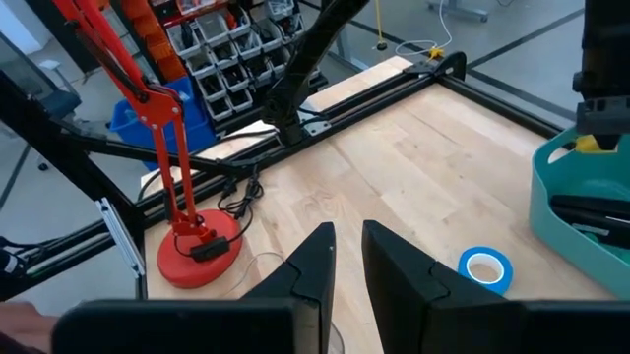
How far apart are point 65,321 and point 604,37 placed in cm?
43.2

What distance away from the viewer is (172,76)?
97.78 inches

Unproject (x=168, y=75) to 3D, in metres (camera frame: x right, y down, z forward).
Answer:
(-1.155, -0.814, 2.477)

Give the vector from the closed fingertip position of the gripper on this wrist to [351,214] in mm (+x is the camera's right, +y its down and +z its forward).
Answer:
(50, 42, 430)

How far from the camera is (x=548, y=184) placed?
0.440 meters

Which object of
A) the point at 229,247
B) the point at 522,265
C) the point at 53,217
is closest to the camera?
the point at 522,265

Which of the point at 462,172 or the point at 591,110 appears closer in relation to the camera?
the point at 591,110

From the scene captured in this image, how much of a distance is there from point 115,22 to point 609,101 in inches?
106.10

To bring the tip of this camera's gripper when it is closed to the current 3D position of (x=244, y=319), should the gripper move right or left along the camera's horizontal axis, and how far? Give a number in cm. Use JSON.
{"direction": "left", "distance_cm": 1.8}

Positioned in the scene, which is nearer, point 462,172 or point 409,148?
point 462,172

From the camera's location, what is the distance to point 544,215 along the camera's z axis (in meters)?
0.386

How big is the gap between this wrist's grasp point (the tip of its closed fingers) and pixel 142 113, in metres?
0.333

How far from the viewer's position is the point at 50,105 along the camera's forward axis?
8.654 ft

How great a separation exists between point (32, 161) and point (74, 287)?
192.1 cm

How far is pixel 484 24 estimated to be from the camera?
8.954ft

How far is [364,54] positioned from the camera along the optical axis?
9.251ft

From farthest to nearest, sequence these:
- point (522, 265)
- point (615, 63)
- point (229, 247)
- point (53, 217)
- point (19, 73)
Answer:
point (19, 73), point (53, 217), point (229, 247), point (522, 265), point (615, 63)

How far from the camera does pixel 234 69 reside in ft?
7.113

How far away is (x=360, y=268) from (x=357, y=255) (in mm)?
23

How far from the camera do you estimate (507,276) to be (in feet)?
1.262

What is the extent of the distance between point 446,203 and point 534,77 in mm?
2124

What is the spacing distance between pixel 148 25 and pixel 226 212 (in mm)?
2286

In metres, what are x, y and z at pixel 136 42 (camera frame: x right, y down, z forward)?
(-1.284, -0.973, 2.249)

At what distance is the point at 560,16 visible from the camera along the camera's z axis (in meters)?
2.521

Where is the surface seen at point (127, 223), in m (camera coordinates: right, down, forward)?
(-0.357, 0.085, 0.598)

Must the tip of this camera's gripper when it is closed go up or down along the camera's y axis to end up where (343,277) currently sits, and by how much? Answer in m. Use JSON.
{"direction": "down", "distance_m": 0.125}

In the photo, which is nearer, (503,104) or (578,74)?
(578,74)
